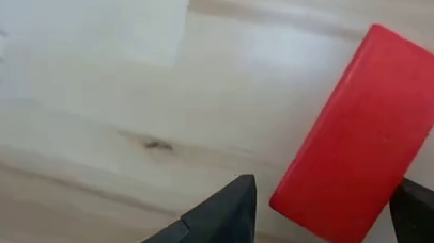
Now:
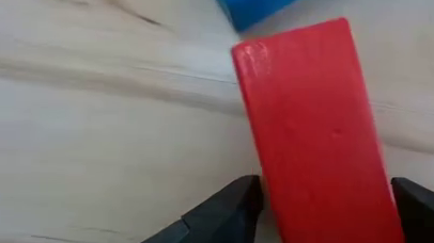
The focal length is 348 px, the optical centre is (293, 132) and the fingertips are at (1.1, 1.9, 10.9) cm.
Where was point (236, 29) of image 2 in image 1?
out of view
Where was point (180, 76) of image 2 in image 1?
[353, 16]
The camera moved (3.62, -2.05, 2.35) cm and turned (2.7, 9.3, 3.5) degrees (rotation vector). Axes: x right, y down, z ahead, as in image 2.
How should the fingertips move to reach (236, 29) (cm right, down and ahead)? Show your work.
Match in image 1: out of view, so can't triangulate
Depth ≈ 10.7 cm
Right of the camera = (x - centre x) * depth / focal length = (236 - 293) * 10.7 / 348 = -1.8 cm
Down from the camera = (y - centre y) * depth / focal length = (29 - 132) * 10.7 / 348 = -3.2 cm
From the fingertips = (right, down, depth) - fingertips = (-1.8, -3.2, 10.7) - (1.1, 1.9, 10.9) = (-2.9, -5.1, -0.2) cm
Between the fingers? no
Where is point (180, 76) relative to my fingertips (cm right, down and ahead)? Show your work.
Match in image 1: (353, 16)
Lens distortion: small
Corrected for the turn = (353, 16) rotated by (-2.7, -9.3, -3.5) degrees = (289, 34)
Parallax in x = 289 - 180 = 109 px
Pixels from centre = 289 - 293 = -4 px
Depth = (focal length * move right - pixels from centre * move ahead) / parallax = (348 * 3.62 - (-4) * 2.35) / 109 = (1259.76 - (-9.4)) / 109 = 1269.16 / 109 = 11.6 cm
Right of the camera = (x - centre x) * depth / focal length = (180 - 293) * 11.6 / 348 = -3.8 cm
Down from the camera = (y - centre y) * depth / focal length = (76 - 132) * 11.6 / 348 = -1.9 cm
From the fingertips = (right, down, depth) - fingertips = (-3.8, -1.9, 11.6) - (1.1, 1.9, 10.9) = (-4.9, -3.8, 0.7) cm
Between the fingers? no
